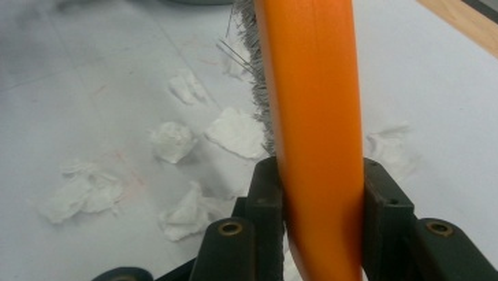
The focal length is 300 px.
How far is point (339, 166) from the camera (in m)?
0.080
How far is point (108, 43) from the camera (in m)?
0.299
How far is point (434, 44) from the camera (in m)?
0.339
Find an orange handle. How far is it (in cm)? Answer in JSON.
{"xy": [305, 26], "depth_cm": 7.1}
